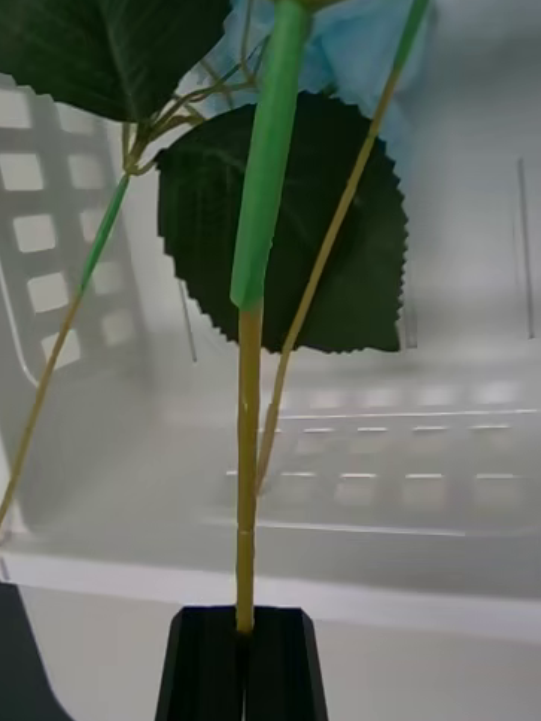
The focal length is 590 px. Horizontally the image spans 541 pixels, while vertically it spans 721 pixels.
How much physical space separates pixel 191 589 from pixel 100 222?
174mm

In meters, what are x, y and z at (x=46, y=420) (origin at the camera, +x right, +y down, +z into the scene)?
(-0.095, 0.025, 0.245)

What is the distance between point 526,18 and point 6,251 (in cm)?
22.2

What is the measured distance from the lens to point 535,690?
12.15 inches

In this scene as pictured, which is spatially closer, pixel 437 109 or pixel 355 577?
pixel 355 577

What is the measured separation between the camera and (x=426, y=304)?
0.26 metres

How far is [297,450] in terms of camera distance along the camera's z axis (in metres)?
0.27

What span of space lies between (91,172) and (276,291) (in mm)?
133

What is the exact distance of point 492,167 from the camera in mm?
238

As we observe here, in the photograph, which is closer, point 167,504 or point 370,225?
point 370,225

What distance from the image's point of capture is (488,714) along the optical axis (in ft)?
1.05

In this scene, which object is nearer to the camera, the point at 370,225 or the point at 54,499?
the point at 370,225

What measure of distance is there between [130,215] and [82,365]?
0.263 feet

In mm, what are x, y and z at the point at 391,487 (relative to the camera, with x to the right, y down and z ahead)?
(46, 49, 228)

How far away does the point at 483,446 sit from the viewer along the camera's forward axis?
0.24m

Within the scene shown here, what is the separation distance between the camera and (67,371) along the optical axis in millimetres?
257

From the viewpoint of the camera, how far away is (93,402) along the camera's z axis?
0.27 meters
